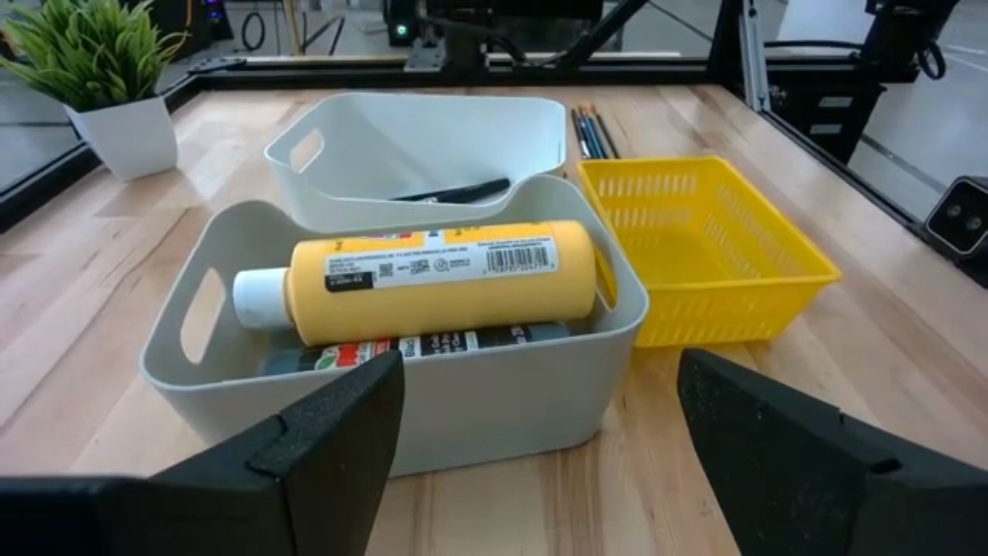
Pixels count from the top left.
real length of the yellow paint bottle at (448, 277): 165 mm.
